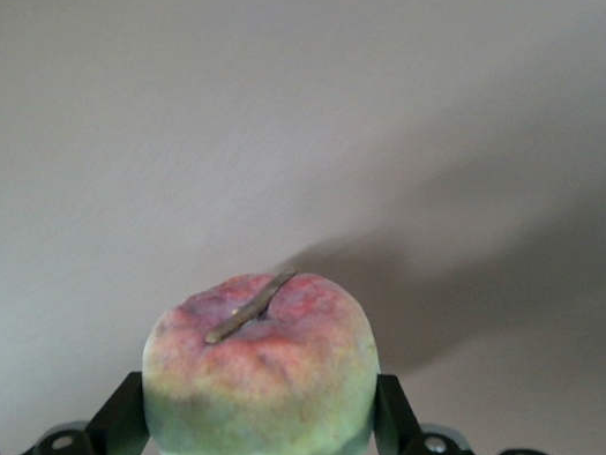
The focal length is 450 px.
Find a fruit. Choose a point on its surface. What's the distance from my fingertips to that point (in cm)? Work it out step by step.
Where the fingertips would meet: pixel (266, 390), depth ≈ 16.4 cm
Fruit: pixel (259, 414), depth ≈ 12.0 cm
Forward = object depth − fingertip depth = 12.0 − 16.4 = -4.4 cm
Right of the fingertips ≈ 0.1 cm
Down from the fingertips ≈ -1.0 cm
Total distance = √(forward² + right² + down²) = √((-4.4)² + 0.1² + (-1.0)²) = 4.5 cm
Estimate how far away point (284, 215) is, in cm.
22.5
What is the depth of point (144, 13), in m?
0.227
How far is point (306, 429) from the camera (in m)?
0.121
